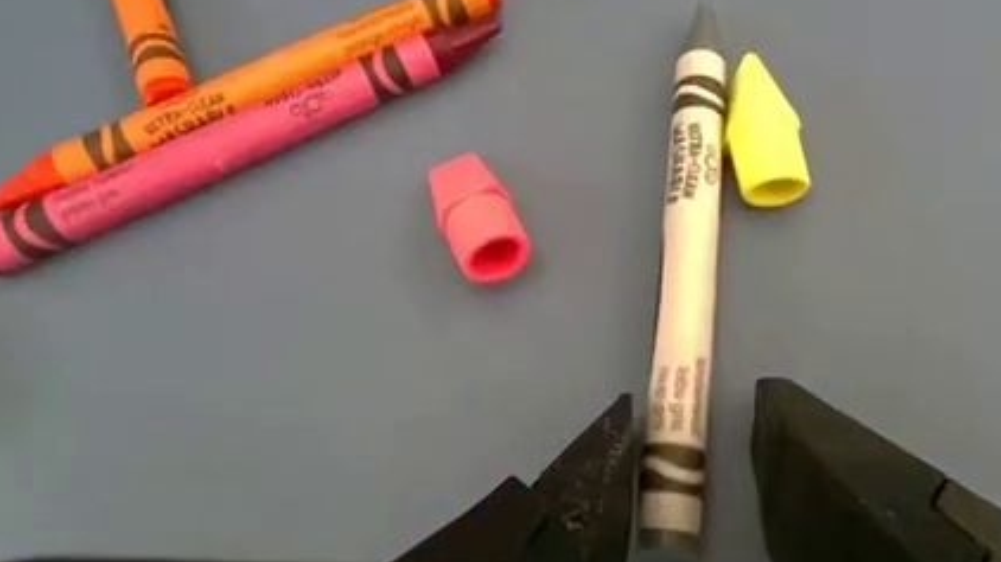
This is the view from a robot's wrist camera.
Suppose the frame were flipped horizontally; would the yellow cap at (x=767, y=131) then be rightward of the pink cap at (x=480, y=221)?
No.
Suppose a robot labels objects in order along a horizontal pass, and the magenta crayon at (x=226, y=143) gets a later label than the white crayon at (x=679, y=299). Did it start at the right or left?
Right.
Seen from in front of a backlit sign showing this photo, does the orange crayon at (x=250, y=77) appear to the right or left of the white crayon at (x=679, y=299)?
Left.
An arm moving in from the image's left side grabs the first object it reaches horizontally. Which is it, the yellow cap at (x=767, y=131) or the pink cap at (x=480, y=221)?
The pink cap.
